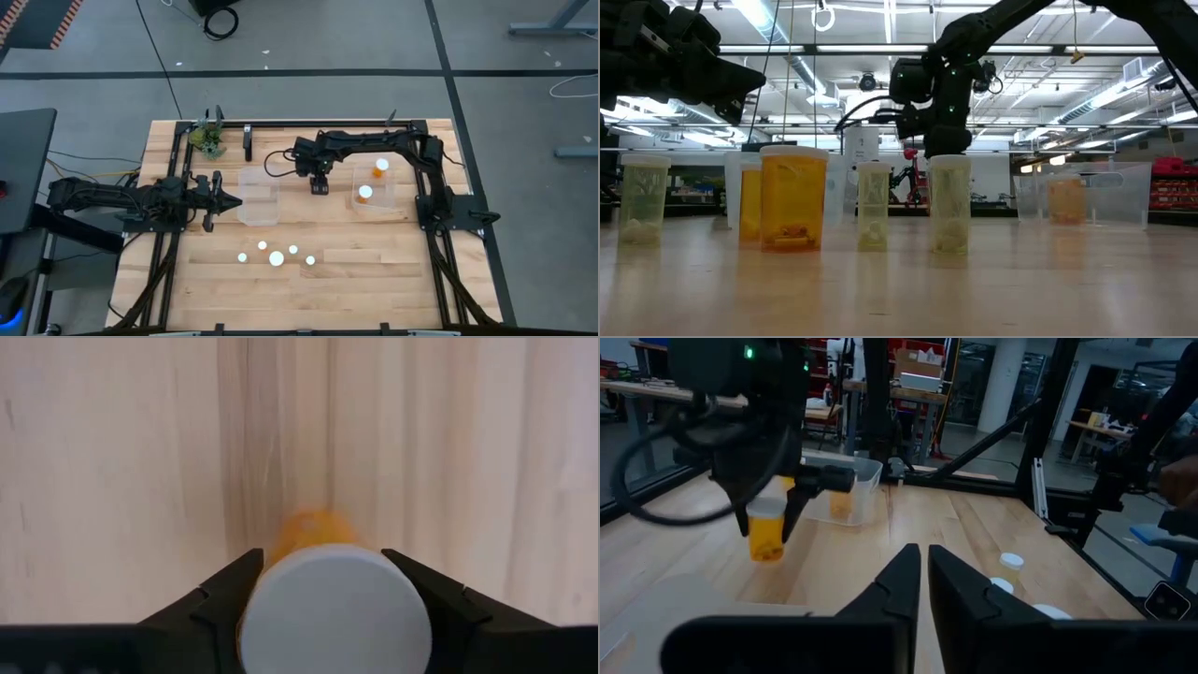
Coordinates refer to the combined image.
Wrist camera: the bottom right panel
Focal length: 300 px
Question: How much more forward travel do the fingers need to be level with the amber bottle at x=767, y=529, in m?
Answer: Along where the gripper points, the separation between its tips and the amber bottle at x=767, y=529 is 0.217 metres.

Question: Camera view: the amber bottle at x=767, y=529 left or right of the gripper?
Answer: The side of the gripper that the amber bottle at x=767, y=529 is on is the left.

